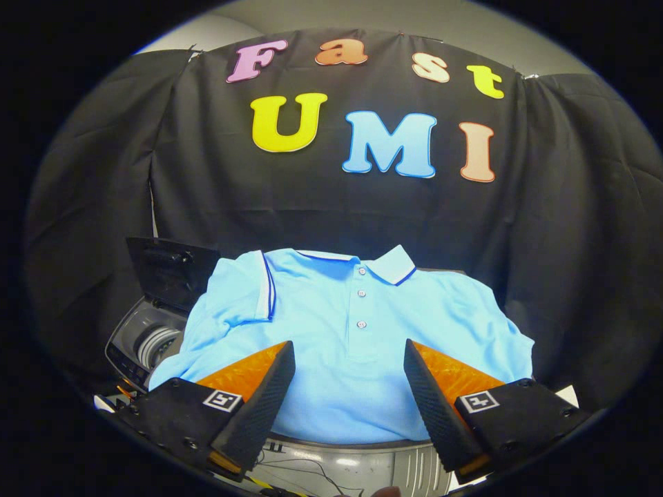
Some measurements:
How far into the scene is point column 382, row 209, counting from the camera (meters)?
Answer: 0.834
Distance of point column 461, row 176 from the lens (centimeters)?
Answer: 71.4
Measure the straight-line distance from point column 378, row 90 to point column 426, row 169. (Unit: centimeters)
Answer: 43.5
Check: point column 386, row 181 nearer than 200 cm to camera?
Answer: yes
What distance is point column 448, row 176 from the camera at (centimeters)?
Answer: 72.9
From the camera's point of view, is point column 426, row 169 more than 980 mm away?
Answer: no
